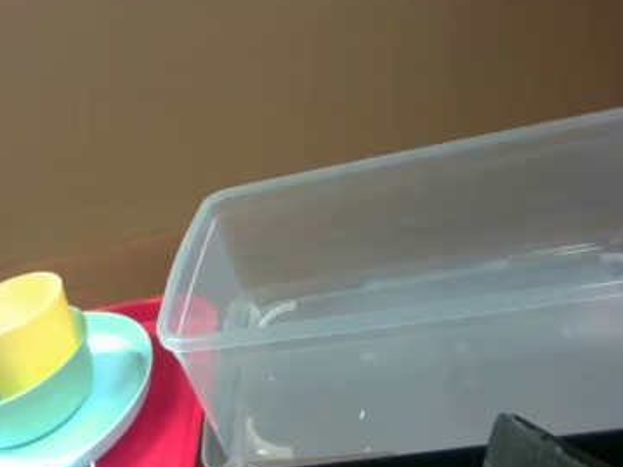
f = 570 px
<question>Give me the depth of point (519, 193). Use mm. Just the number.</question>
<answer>421</answer>
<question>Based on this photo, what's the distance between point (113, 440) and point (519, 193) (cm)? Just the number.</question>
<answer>31.9</answer>
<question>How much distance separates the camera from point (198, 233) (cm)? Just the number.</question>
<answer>35.9</answer>
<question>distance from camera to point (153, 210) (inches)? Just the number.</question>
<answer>24.4</answer>
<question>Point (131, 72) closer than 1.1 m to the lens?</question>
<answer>Yes.</answer>
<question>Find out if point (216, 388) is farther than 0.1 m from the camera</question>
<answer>Yes.</answer>
